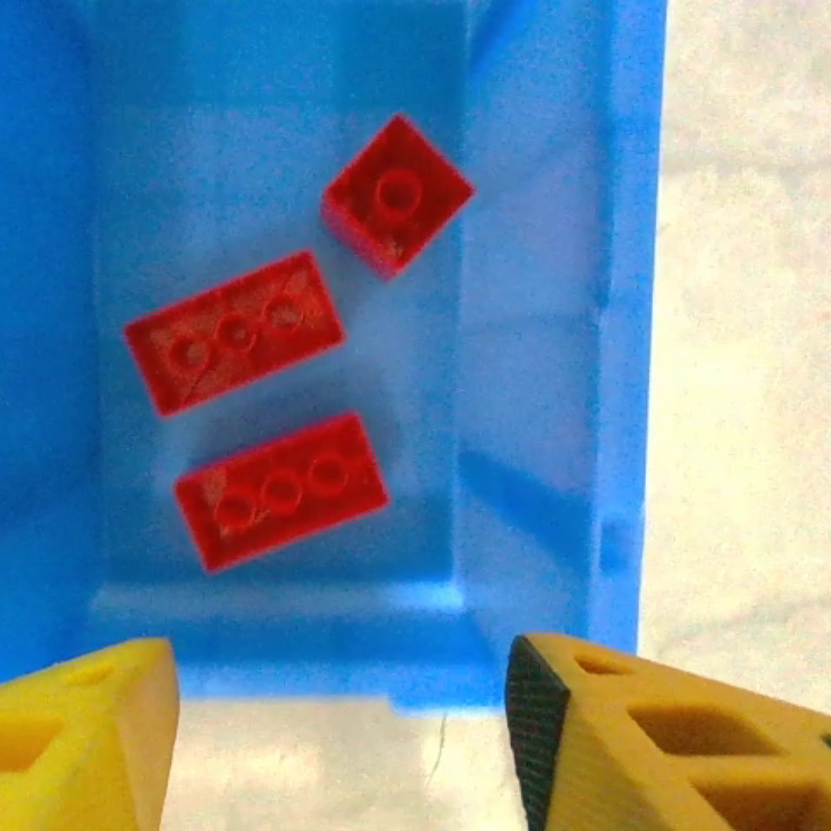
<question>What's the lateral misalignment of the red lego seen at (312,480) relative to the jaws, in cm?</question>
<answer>Should be 0.9 cm to the left.</answer>
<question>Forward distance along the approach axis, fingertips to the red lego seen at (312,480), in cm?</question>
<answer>Roughly 12.0 cm ahead of the tips.</answer>
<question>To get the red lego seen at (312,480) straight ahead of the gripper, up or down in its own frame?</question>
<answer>Go down.</answer>
